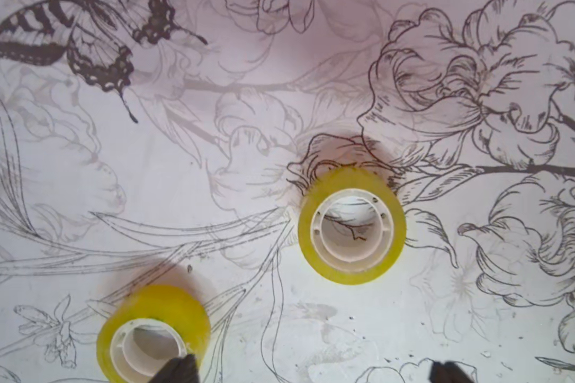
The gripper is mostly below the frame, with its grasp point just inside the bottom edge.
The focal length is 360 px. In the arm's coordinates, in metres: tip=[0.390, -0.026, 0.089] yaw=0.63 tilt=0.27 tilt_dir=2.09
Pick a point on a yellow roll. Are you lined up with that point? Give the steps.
Yellow roll: at (350, 225)
Where the gripper would land: (310, 274)
Gap right in the image ≈ 0.020 m
Gap up in the image ≈ 0.015 m
Image right, in the arm's axes = (cos(yaw), sin(yaw)) = (cos(0.63), sin(0.63)) = (0.808, 0.589)
Image up, in the arm's axes = (-sin(yaw), cos(yaw)) = (-0.589, 0.808)
Move = gap right × image right + gap up × image up = 0.020 × (0.808, 0.589) + 0.015 × (-0.589, 0.808) = (0.007, 0.024) m
New position = tip + move = (0.390, -0.026) + (0.007, 0.024) = (0.397, -0.002) m
Distance to move = √(0.007² + 0.024²) = 0.025 m
Lined up (within 0.02 m)? 0.025 ≥ 0.02, so no
